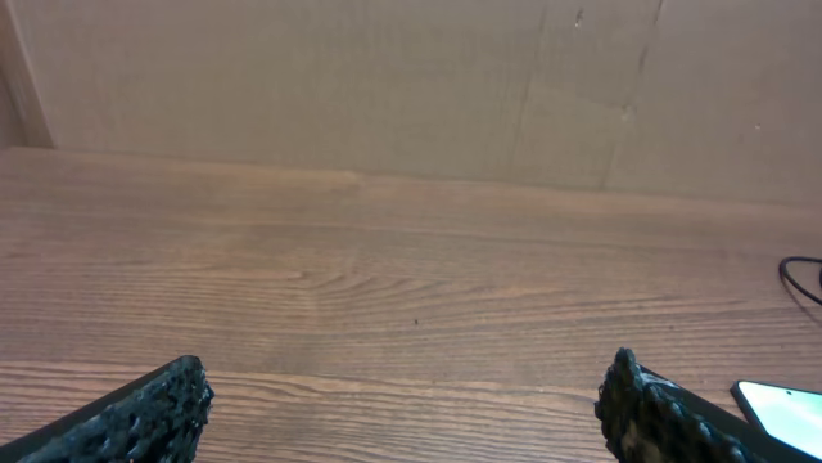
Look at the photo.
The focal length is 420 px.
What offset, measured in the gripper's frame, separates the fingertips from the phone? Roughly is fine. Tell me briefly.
The phone is 26 centimetres right, 17 centimetres down and 14 centimetres forward.
